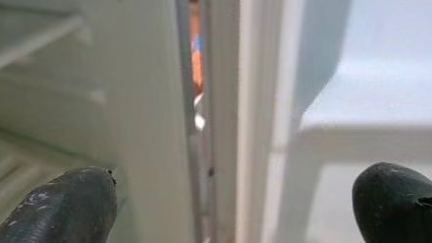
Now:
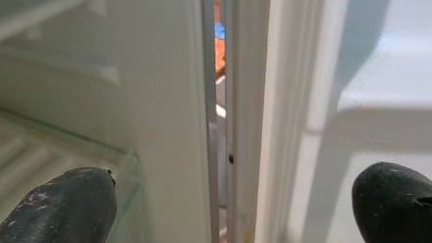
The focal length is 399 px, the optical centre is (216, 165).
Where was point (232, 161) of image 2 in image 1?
[211, 174]
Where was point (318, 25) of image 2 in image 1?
[276, 59]
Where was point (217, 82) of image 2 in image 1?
[195, 100]
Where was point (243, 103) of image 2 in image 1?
[219, 122]
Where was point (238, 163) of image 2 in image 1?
[217, 176]
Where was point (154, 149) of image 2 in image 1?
[140, 164]
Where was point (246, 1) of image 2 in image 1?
[219, 32]
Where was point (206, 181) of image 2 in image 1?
[189, 193]
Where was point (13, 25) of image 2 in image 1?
[7, 56]
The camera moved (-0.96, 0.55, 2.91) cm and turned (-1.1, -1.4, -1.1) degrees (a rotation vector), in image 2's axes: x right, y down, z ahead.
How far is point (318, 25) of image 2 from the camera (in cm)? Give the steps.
Match in image 1: (276, 59)
Lens distortion: small
Without the rotation = (276, 59) rotated by (1.1, 1.4, 1.1) degrees = (288, 52)
Disparity in x = 288 − 318 = -30 px
Pixels from centre = 288 − 216 = 72 px
Depth = (focal length × move right − pixels from centre × move ahead) ÷ disparity = (399 × (-0.96) − 72 × 2.91) ÷ (-30) = (-383.04 − 209.52) ÷ (-30) = -592.56 ÷ (-30) = 19.8 cm
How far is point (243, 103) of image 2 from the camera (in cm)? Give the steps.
Match in image 1: (219, 122)
Lens distortion: small
Without the rotation = (219, 122) rotated by (1.1, 1.4, 1.1) degrees = (230, 114)
Disparity in x = 230 − 243 = -13 px
Pixels from centre = 230 − 216 = 14 px
Depth = (focal length × move right − pixels from centre × move ahead) ÷ disparity = (399 × (-0.96) − 14 × 2.91) ÷ (-13) = (-383.04 − 40.74) ÷ (-13) = -423.78 ÷ (-13) = 32.6 cm
